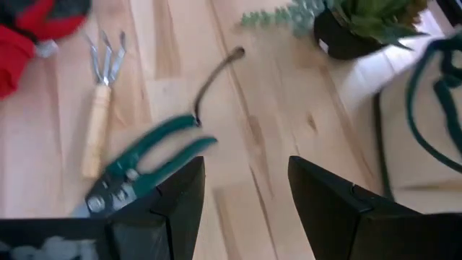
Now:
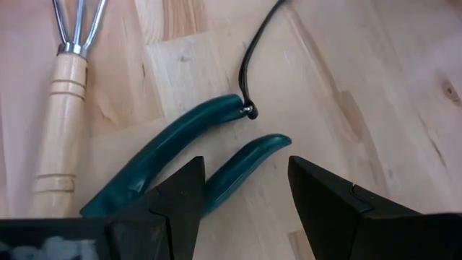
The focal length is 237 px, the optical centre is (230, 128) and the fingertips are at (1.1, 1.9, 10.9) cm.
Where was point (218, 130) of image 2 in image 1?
[179, 131]
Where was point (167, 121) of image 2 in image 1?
[153, 124]
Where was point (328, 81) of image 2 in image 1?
[245, 110]
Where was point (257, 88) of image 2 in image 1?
[204, 111]
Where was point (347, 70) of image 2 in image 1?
[257, 104]
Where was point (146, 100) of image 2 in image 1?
[142, 112]
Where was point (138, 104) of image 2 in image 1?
[137, 113]
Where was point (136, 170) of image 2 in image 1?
[135, 148]
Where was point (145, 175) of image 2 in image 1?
[138, 151]
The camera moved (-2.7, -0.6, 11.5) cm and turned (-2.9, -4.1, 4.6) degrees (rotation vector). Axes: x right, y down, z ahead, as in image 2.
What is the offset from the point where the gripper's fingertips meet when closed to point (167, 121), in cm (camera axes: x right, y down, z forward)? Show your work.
Same point in image 1: (153, 124)
Lens distortion: small
Without the rotation = (153, 124) rotated by (2.9, 4.1, -4.6) degrees = (171, 118)
Parallax in x = 171 - 167 = 4 px, too small to triangulate
Estimated depth: about 13.3 cm
Right of the camera = (x - centre x) * depth / focal length = (167 - 230) * 13.3 / 237 = -3.5 cm
Down from the camera = (y - centre y) * depth / focal length = (121 - 128) * 13.3 / 237 = -0.4 cm
Offset = (right, down, depth) - fingertips = (-3.5, -0.4, 13.3) - (1.1, 1.9, 10.9) = (-4.6, -2.3, 2.4) cm
Is that point where the fingertips would close? no
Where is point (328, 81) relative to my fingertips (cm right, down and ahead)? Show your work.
Same point in image 1: (245, 110)
Lens distortion: small
Without the rotation = (245, 110) rotated by (2.9, 4.1, -4.6) degrees = (260, 96)
Parallax in x = 260 - 328 = -68 px
Pixels from centre = 260 - 230 = 30 px
Depth = (focal length * move right - pixels from centre * move ahead) / parallax = (237 * (-2.7) - 30 * 11.5) / (-68) = (-639.9 - 345) / (-68) = -984.9 / (-68) = 14.5 cm
Right of the camera = (x - centre x) * depth / focal length = (328 - 230) * 14.5 / 237 = 6.0 cm
Down from the camera = (y - centre y) * depth / focal length = (81 - 128) * 14.5 / 237 = -2.9 cm
Offset = (right, down, depth) - fingertips = (6.0, -2.9, 14.5) - (1.1, 1.9, 10.9) = (4.9, -4.8, 3.6) cm
Is that point where the fingertips would close? no
